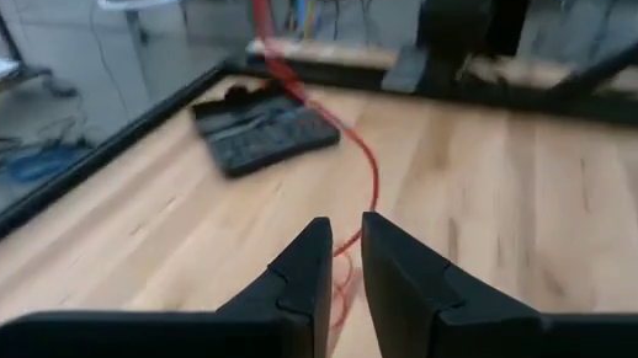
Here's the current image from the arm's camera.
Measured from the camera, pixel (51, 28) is 350.6 cm away.
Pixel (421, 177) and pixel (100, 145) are 40.7 cm apart.
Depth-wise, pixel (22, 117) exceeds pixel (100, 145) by 170.1 cm.
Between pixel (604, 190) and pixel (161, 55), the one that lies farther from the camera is pixel (161, 55).
